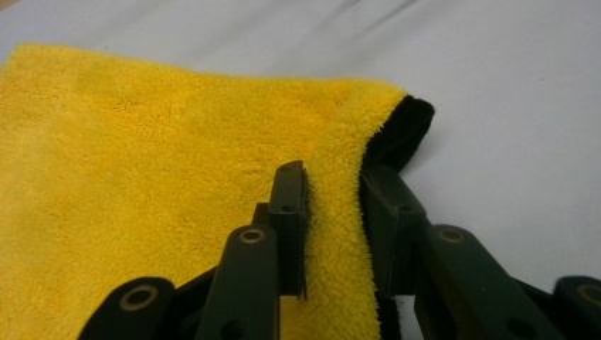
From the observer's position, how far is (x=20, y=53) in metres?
0.159

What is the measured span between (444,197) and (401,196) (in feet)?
0.145

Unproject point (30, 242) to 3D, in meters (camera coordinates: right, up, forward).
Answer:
(-0.105, -0.028, 0.119)

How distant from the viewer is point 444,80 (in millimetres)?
131

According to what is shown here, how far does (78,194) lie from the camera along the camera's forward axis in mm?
127

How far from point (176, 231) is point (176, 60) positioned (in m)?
0.109

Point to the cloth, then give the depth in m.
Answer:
(141, 163), 0.117 m

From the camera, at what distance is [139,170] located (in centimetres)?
11.3

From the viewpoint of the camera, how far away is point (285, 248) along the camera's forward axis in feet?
0.243

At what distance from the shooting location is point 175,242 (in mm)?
96

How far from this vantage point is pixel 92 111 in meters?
0.143

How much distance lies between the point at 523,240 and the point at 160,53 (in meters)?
0.189

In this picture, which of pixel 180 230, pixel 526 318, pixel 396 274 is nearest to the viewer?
pixel 526 318

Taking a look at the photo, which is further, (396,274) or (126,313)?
(396,274)

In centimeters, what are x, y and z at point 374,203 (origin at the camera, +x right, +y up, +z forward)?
(1.9, -0.9, 8.0)

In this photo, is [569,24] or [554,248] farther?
[569,24]

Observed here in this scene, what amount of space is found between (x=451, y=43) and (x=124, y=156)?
6.04 inches

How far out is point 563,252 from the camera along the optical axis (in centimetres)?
9.7
